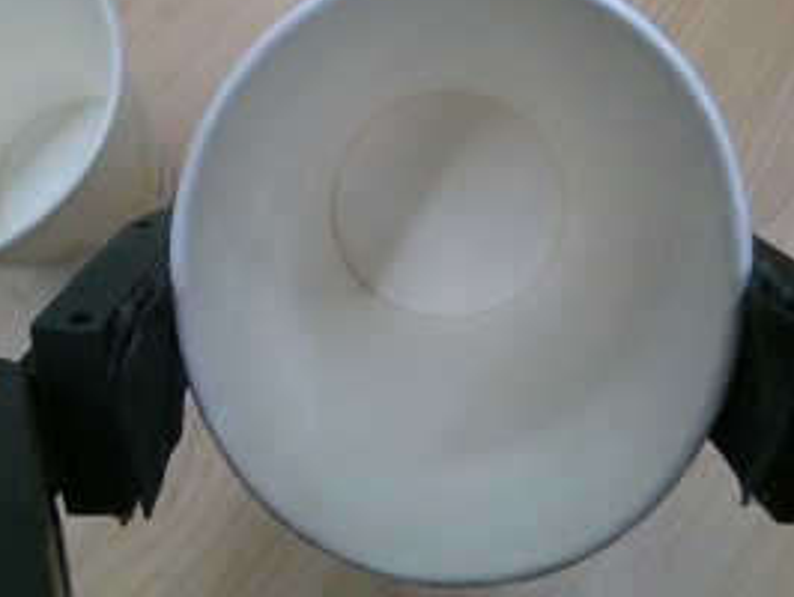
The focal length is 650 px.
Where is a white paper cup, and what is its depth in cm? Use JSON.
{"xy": [461, 219], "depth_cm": 12.6}
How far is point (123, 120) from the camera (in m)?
0.129
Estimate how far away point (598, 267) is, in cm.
10.6
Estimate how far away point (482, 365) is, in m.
0.110
